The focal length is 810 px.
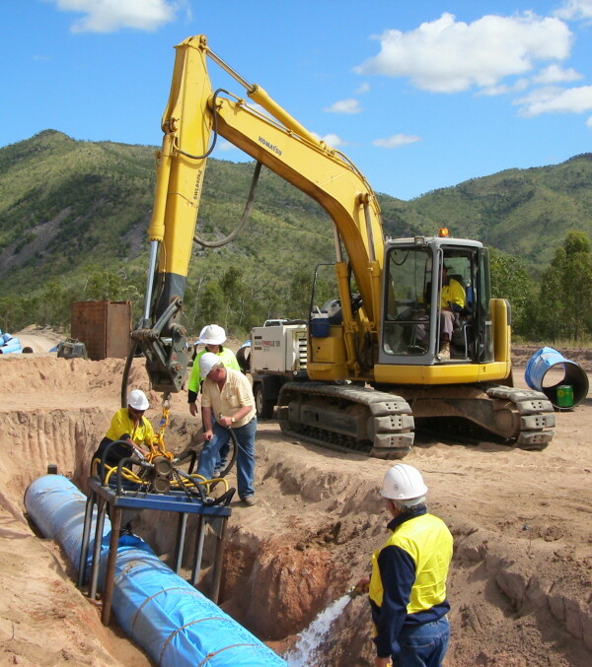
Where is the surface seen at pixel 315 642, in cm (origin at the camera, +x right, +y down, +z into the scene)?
(16, 258, 671)

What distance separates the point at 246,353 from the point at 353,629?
13760 millimetres

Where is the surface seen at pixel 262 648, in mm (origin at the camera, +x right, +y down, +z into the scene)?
(-240, 2296, 5855)

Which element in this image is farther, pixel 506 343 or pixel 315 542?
pixel 506 343

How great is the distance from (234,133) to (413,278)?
3.19 m

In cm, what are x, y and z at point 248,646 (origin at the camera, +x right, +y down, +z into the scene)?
(-35, 227, 582)

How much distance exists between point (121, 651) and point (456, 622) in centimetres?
277

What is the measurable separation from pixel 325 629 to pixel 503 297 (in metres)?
31.0

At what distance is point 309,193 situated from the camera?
38.0ft

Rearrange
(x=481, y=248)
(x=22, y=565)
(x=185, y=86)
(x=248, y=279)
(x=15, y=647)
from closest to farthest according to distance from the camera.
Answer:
(x=15, y=647)
(x=22, y=565)
(x=185, y=86)
(x=481, y=248)
(x=248, y=279)

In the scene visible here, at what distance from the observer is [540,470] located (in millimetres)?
10109

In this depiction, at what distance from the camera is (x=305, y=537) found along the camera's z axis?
807 centimetres

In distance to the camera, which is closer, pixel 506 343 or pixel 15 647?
pixel 15 647

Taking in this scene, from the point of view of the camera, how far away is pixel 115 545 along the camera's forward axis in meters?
7.15

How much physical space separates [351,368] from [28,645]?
7.49 m

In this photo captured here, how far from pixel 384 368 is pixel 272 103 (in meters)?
3.91

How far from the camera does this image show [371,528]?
7.65 meters

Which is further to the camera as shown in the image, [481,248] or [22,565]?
[481,248]

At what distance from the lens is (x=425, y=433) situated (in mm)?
12906

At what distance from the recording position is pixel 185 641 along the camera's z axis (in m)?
6.09

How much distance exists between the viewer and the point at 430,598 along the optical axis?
161 inches

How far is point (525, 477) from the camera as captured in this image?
9500mm

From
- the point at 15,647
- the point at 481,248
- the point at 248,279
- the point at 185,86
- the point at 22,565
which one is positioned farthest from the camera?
the point at 248,279
